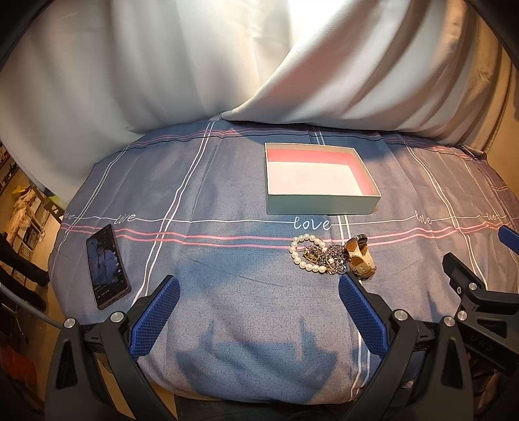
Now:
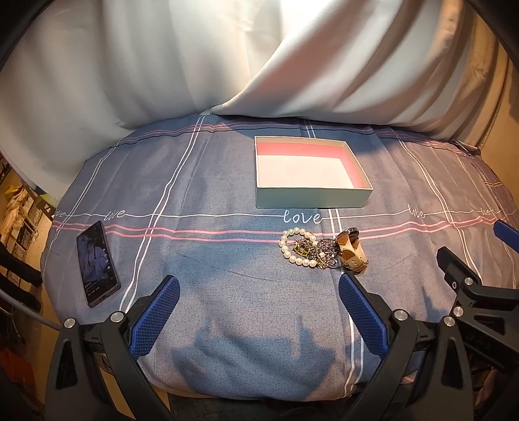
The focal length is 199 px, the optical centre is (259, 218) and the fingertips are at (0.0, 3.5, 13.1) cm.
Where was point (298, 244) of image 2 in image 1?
[308, 251]
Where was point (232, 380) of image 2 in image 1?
[241, 383]
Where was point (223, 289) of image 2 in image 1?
[234, 294]
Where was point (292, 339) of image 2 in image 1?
[301, 343]
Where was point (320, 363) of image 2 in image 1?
[328, 367]
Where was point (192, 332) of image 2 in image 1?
[203, 336]
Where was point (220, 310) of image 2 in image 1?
[231, 314]
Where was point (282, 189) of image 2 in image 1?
[292, 196]
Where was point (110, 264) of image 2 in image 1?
[121, 268]
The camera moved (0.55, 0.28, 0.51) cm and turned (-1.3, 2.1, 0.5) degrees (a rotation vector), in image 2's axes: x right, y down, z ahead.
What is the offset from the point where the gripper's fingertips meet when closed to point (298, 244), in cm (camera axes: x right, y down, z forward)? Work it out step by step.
In image 1: (308, 251)
Lens distortion: small
Without the rotation = (308, 251) rotated by (1.3, -2.1, -0.5) degrees = (300, 246)
Shift in x = 300 - 298 = 2 px, too small to triangulate
Depth ≈ 28.5 cm
Right of the camera ≈ 5.8 cm
Down from the camera ≈ 3.9 cm
Offset = (right, down, depth) - fingertips = (5.8, 3.9, 28.5) - (0.0, 3.5, 13.1) = (5.8, 0.4, 15.4) cm
Would the fingertips close on that exact spot? no
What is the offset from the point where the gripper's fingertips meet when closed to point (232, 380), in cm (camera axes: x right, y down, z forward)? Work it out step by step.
In image 1: (241, 383)
Lens distortion: too large to triangulate
Depth ≈ 16.7 cm
Right of the camera ≈ -3.0 cm
Down from the camera ≈ 18.3 cm
Offset = (right, down, depth) - fingertips = (-3.0, 18.3, 16.7) - (0.0, 3.5, 13.1) = (-3.0, 14.8, 3.6) cm
Would the fingertips close on that exact spot? no
